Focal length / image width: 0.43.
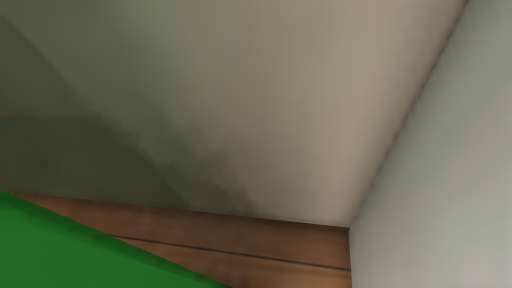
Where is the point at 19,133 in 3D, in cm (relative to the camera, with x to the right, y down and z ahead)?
(-33.7, -1.5, 33.2)

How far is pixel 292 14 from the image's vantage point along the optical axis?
14.2 cm

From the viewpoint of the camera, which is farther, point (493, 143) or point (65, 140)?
point (65, 140)

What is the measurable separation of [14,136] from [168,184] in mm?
228

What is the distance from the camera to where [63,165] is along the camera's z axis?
1.331 ft

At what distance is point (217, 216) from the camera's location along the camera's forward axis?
1.625 ft

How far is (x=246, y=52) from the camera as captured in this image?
0.17 metres

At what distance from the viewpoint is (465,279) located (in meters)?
0.11

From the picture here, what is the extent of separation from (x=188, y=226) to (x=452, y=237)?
46.2 centimetres

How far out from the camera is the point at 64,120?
28.4cm

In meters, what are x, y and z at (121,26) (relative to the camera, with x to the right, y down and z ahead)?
(-0.096, -0.084, 0.167)

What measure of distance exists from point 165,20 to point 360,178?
0.851 feet

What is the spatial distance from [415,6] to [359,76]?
1.99 inches

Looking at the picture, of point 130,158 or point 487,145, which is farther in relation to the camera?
point 130,158

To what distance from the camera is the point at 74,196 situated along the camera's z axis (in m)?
0.56

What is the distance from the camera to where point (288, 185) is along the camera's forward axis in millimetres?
330

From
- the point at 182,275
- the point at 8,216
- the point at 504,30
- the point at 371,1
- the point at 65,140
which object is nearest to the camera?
the point at 8,216

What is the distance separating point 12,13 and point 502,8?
0.967 ft

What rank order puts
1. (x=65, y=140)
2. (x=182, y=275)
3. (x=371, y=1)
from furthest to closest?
(x=65, y=140) → (x=182, y=275) → (x=371, y=1)

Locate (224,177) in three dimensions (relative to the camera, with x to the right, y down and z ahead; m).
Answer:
(-0.046, 0.049, 0.342)

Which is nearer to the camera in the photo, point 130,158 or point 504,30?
point 504,30

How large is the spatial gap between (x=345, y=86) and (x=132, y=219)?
534 mm

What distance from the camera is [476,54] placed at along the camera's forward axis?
0.11 metres
